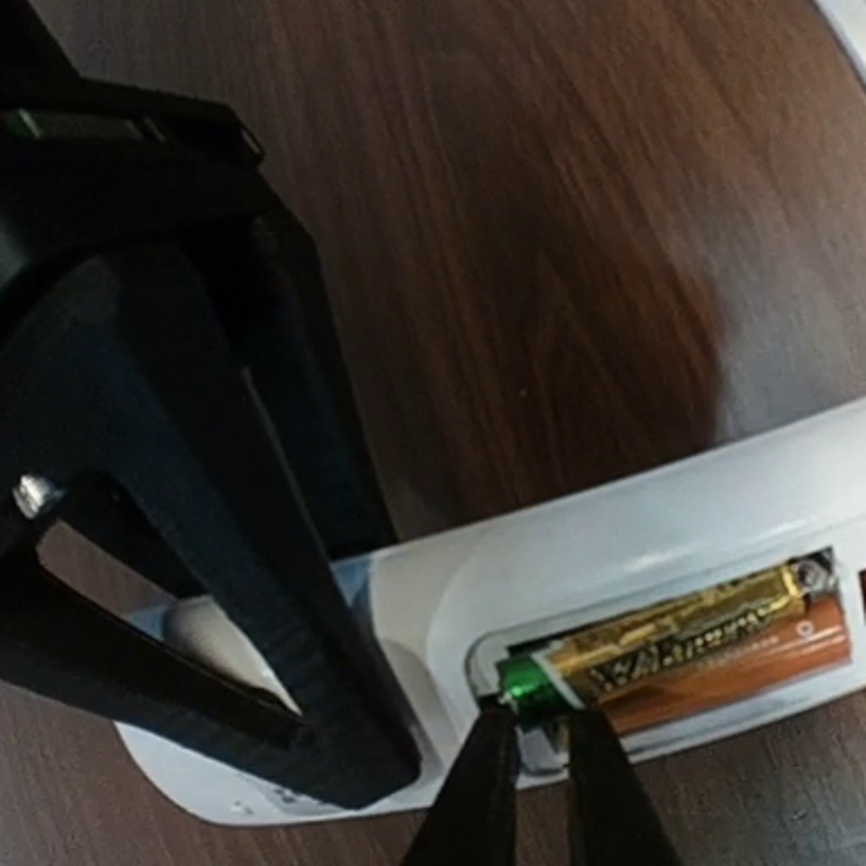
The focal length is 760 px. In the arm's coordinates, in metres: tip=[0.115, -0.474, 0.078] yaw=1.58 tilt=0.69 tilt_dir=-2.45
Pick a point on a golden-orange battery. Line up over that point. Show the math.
Golden-orange battery: at (815, 641)
Spot straight below the gripper: (553, 734)
Offset right in the picture ≈ 0.033 m
Offset up in the picture ≈ 0.013 m
Picture right, in the arm's axes = (cos(yaw), sin(yaw)) = (cos(1.58), sin(1.58)) = (-0.009, 1.000)
Picture up, in the arm's axes = (-sin(yaw), cos(yaw)) = (-1.000, -0.009)
Move = offset right · picture right + offset up · picture up = 0.033 · (-0.009, 1.000) + 0.013 · (-1.000, -0.009) = (-0.013, 0.033) m
Target = tip + move = (0.115, -0.474) + (-0.013, 0.033) = (0.102, -0.441) m
Distance to move = √((-0.013)² + 0.033²) = 0.035 m
Lined up before the move (within 0.02 m)? 0.035 ≥ 0.02, so no
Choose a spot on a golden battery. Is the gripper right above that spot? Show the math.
Golden battery: at (585, 668)
Spot straight below the gripper: (553, 734)
Offset right in the picture ≈ 0.004 m
Offset up in the picture ≈ 0.010 m
Picture right, in the arm's axes = (cos(yaw), sin(yaw)) = (cos(1.58), sin(1.58)) = (-0.009, 1.000)
Picture up, in the arm's axes = (-sin(yaw), cos(yaw)) = (-1.000, -0.009)
Move = offset right · picture right + offset up · picture up = 0.004 · (-0.009, 1.000) + 0.010 · (-1.000, -0.009) = (-0.010, 0.004) m
Target = tip + move = (0.115, -0.474) + (-0.010, 0.004) = (0.105, -0.470) m
Distance to move = √((-0.010)² + 0.004²) = 0.011 m
Lined up (within 0.02 m)? 0.011 < 0.02, so yes
